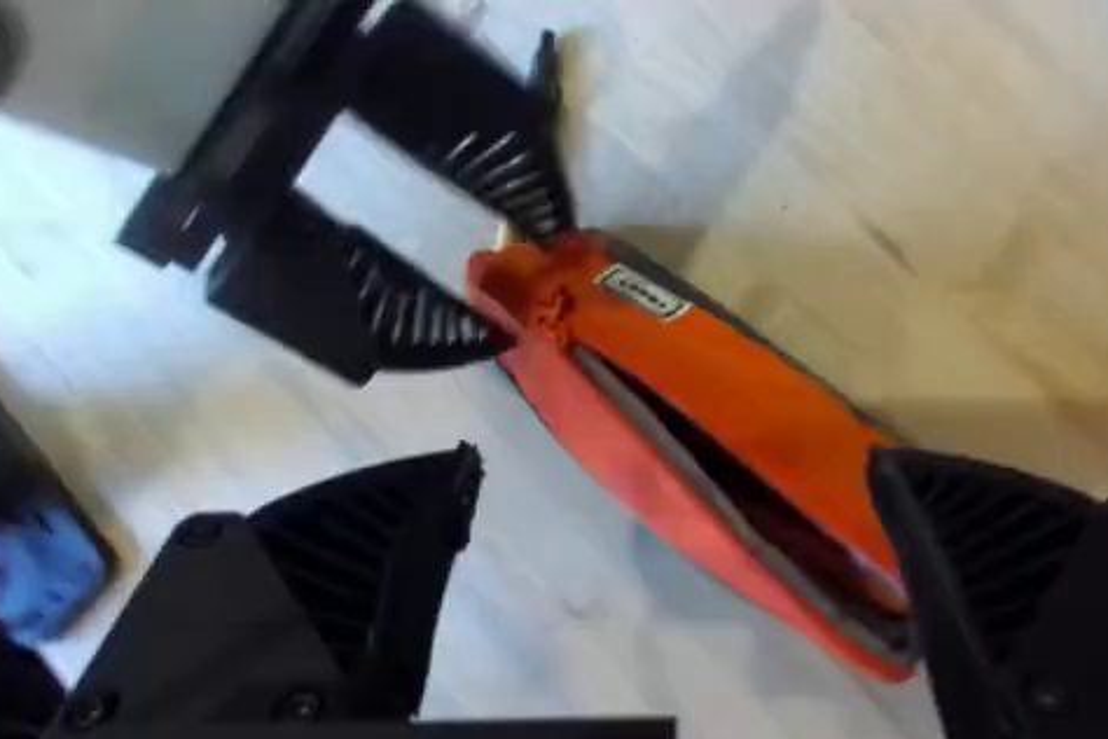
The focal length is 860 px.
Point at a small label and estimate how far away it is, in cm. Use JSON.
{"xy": [618, 279], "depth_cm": 33.6}
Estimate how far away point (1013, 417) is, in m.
0.35
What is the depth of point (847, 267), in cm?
36.8
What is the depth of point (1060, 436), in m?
0.35
